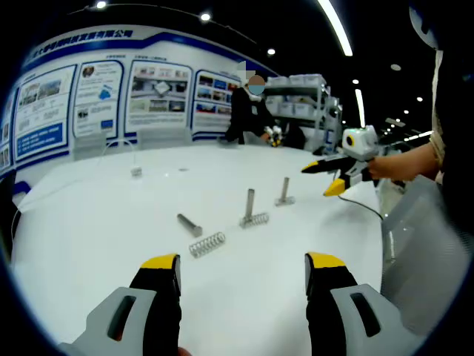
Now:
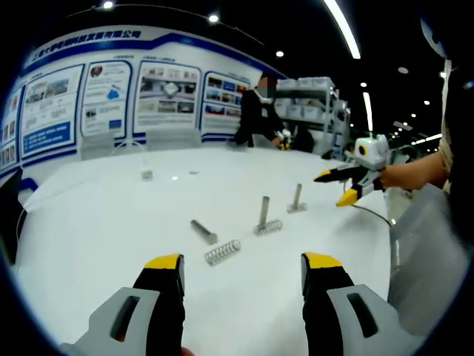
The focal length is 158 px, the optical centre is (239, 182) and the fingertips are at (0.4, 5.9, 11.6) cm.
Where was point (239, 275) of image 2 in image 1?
[224, 267]
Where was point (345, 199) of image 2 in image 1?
[332, 188]
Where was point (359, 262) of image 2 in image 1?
[350, 253]
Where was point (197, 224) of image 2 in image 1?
[183, 217]
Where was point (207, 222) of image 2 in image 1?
[193, 215]
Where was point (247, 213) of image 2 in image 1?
[233, 207]
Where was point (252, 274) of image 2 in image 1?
[237, 265]
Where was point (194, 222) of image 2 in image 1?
[180, 216]
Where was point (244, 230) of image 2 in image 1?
[230, 223]
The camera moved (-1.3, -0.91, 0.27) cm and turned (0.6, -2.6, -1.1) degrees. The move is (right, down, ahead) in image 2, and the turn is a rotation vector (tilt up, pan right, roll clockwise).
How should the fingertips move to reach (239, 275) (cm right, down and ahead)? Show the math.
Same point in image 1: (224, 267)
Lens distortion: too large to triangulate
Depth ≈ 16.6 cm
Right of the camera ≈ 0.0 cm
Down from the camera ≈ 11.3 cm
From the fingertips = (right, down, depth) - fingertips = (0.0, 11.3, 16.6) - (0.4, 5.9, 11.6) = (-0.4, 5.4, 5.0) cm
Between the fingers? no
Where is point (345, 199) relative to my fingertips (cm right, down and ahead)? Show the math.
Same point in image 1: (332, 188)
Lens distortion: too large to triangulate
Depth ≈ 22.8 cm
Right of the camera ≈ 18.4 cm
Down from the camera ≈ 3.0 cm
From the fingertips = (right, down, depth) - fingertips = (18.4, 3.0, 22.8) - (0.4, 5.9, 11.6) = (18.0, -2.9, 11.2) cm
Between the fingers? no
